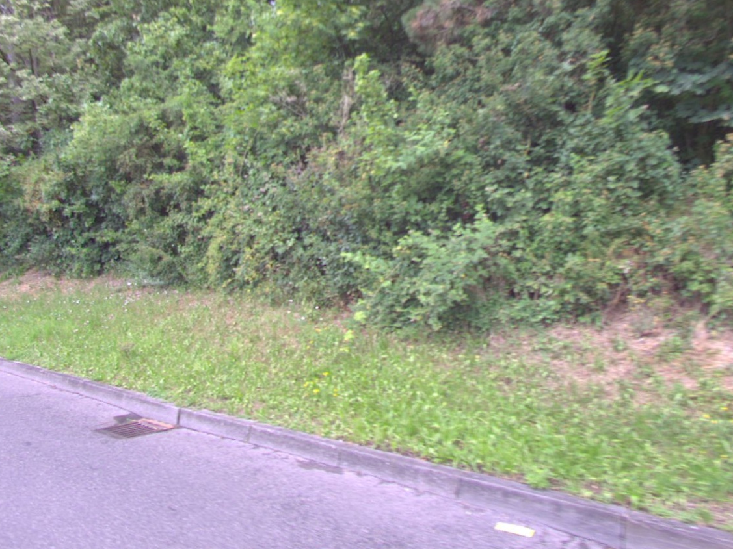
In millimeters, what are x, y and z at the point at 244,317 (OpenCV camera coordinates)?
(-1486, 506, 7806)

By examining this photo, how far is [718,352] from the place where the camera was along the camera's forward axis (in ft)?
16.0

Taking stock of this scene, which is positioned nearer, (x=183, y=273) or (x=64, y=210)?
(x=183, y=273)

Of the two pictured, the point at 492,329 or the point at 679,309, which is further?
the point at 492,329

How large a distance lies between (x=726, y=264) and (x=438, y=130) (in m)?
2.85

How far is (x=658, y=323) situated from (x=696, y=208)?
3.38 feet

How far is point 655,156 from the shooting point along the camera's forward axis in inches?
246

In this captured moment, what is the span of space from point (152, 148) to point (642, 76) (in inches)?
306

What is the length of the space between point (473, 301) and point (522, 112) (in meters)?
2.08

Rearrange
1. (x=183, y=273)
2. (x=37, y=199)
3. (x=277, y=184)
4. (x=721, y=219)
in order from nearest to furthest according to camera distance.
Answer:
(x=721, y=219)
(x=277, y=184)
(x=183, y=273)
(x=37, y=199)

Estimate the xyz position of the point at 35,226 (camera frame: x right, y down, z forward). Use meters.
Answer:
(-8.61, -1.22, 16.46)

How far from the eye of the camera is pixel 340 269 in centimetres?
765

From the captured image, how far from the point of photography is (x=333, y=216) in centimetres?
797

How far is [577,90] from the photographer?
6874 mm

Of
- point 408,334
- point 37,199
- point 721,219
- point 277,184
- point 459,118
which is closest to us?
point 721,219

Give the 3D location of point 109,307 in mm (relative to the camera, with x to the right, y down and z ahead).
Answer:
(-4031, 500, 10006)

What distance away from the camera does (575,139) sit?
258 inches

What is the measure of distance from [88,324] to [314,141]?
13.7ft

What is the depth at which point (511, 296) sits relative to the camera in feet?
20.6

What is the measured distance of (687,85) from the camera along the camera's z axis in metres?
7.02

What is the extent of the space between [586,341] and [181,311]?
5.39 metres

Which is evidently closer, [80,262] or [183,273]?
[183,273]

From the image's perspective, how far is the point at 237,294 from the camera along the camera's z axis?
28.8 feet
